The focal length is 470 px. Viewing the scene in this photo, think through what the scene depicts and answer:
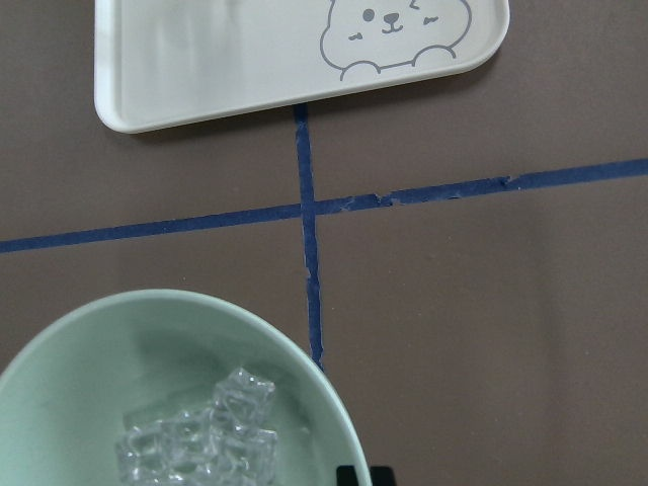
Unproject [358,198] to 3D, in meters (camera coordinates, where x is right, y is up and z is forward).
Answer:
(0.023, 0.029, 0.320)

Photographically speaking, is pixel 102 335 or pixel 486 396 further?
pixel 486 396

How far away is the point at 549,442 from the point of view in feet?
0.900

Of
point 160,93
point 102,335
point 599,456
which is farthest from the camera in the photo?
point 160,93

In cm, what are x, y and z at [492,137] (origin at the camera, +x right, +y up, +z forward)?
(10.7, 6.7, 30.1)

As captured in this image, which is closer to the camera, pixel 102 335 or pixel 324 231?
pixel 102 335

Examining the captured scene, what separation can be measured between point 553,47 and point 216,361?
277 millimetres

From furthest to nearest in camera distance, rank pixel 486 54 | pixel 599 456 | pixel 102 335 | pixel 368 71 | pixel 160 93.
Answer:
pixel 160 93
pixel 368 71
pixel 486 54
pixel 599 456
pixel 102 335

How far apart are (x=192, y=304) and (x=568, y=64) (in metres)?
0.269

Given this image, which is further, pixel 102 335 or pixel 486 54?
pixel 486 54

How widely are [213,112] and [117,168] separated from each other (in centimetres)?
9.6

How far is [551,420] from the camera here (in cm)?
27.5

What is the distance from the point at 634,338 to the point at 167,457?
0.256 meters

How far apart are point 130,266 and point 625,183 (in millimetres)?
345

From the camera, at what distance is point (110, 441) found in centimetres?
18.9

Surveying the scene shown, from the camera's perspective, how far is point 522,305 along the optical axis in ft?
0.938

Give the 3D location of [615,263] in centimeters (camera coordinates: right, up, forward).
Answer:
(17.0, -1.3, 27.5)

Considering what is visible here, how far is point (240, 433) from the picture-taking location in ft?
0.627

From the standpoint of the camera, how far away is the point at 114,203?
37.3 centimetres

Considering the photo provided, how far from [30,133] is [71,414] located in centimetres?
31.6

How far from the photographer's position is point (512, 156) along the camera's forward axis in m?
0.296

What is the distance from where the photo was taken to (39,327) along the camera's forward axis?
1.247ft

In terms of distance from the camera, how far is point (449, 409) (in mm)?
291
